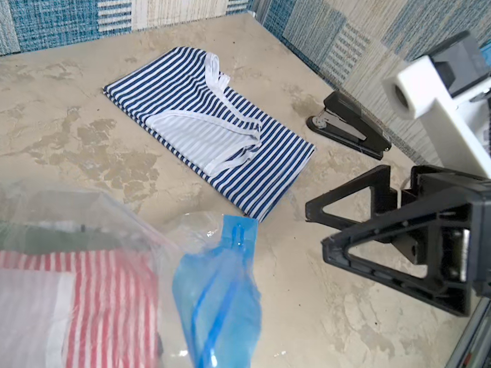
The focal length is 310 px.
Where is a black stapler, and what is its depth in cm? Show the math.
Pixel: (342, 123)
Opposite edges: (324, 110), (390, 143)
Apparent size = sqrt((390 - 324)**2 + (143 - 110)**2) = 74 px
True size ~ 12.8 cm
Distance = focal length * true size / apparent size = 310 * 12.8 / 74 = 53.6 cm
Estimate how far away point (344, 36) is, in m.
0.64
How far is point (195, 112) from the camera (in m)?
0.49
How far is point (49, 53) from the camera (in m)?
0.50
